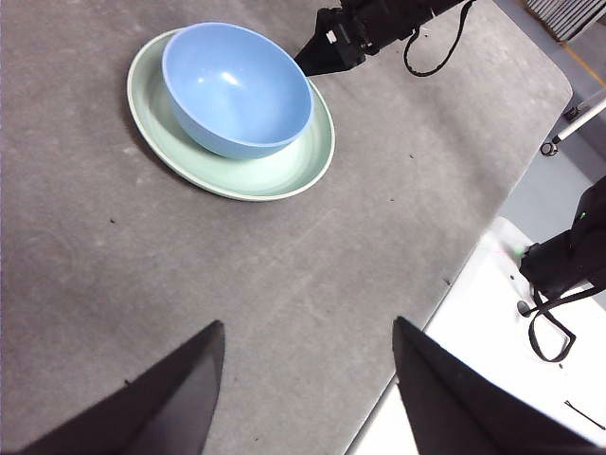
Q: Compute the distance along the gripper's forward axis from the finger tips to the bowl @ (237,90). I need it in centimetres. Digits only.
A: 36
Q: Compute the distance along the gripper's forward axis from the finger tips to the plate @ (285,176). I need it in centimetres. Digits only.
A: 31
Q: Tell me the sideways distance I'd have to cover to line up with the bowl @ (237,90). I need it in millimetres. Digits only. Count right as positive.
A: -76
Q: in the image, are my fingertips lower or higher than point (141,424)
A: higher
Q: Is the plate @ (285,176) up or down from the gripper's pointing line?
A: down
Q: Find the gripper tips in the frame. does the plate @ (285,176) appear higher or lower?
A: higher
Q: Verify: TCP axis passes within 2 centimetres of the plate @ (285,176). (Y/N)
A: N
